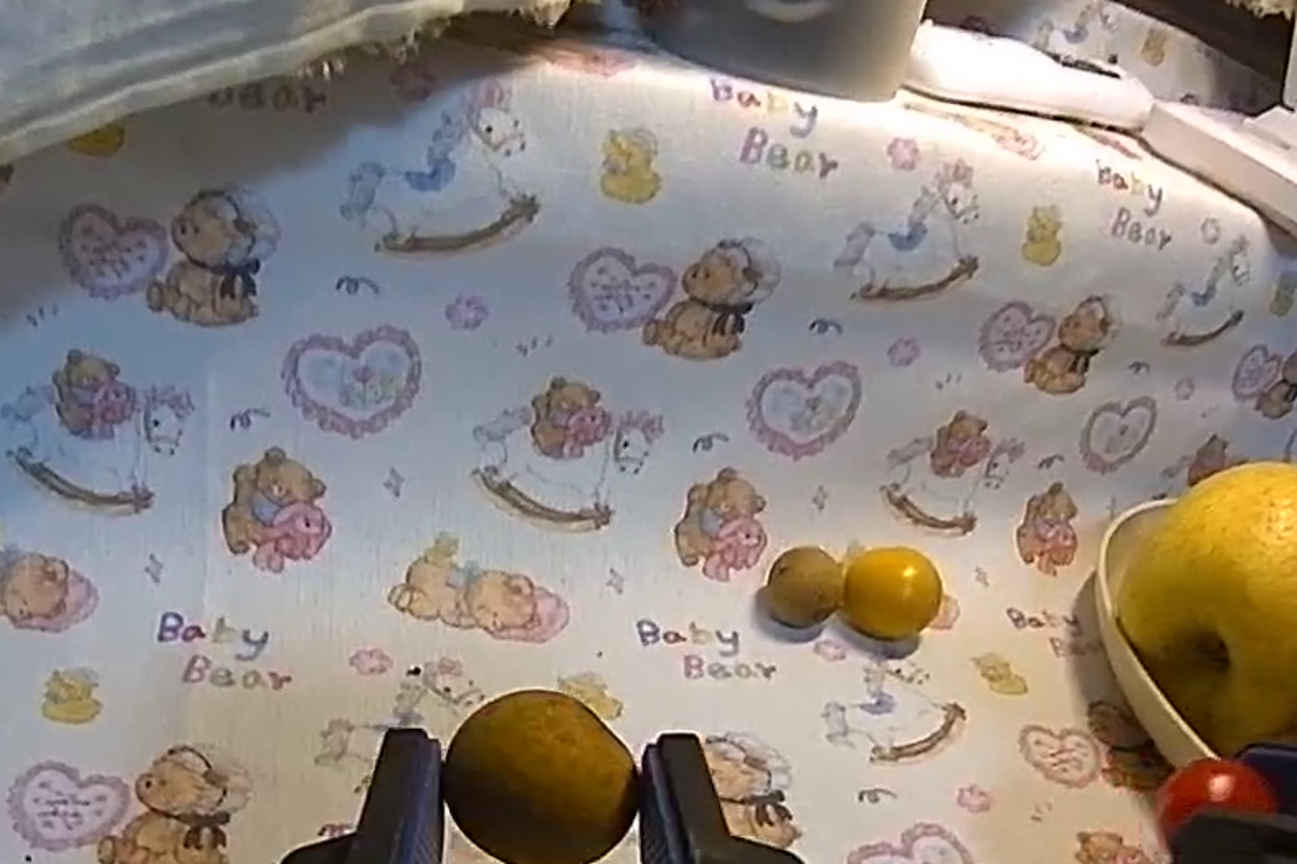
Input: Is the small yellow fruit at <896, 592> farther from the left or right edge of the photo?
Output: left
Input: A rangefinder aimed at the green-brown round fruit at <537, 778> accidentally measured the small yellow fruit at <896, 592> instead. Is the resulting reading for the green-brown round fruit at <537, 778> too high or too low?
Output: too high
Input: Suppose the frame were flipped horizontally; would the small yellow fruit at <896, 592> then be rightward of the green-brown round fruit at <537, 778>?
Output: no
